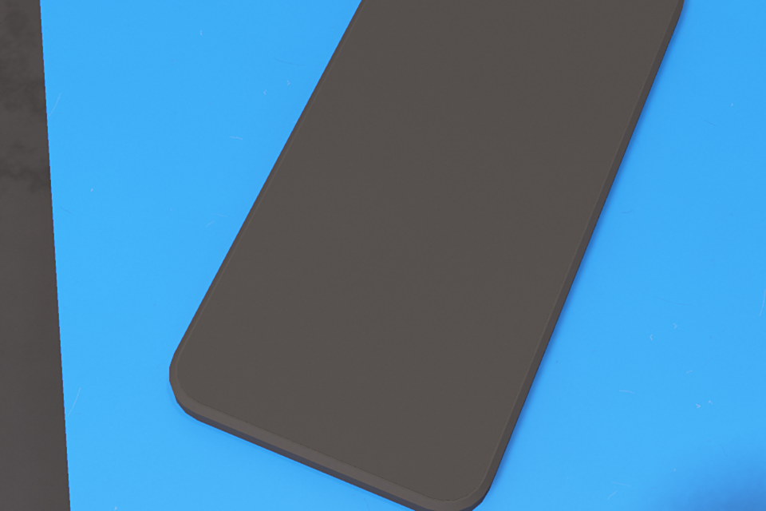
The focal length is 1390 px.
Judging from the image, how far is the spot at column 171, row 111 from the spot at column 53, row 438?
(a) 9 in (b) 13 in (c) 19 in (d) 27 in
(c) 19 in

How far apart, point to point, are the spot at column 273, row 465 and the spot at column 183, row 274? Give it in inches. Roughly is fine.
2 in

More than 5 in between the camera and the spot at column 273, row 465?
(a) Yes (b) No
(a) Yes

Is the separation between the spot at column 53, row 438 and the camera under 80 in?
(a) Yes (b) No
(a) Yes

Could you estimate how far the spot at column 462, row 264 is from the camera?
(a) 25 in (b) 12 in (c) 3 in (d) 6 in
(b) 12 in

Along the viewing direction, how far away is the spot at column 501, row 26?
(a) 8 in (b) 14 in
(b) 14 in

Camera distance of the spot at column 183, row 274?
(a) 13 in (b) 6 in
(a) 13 in

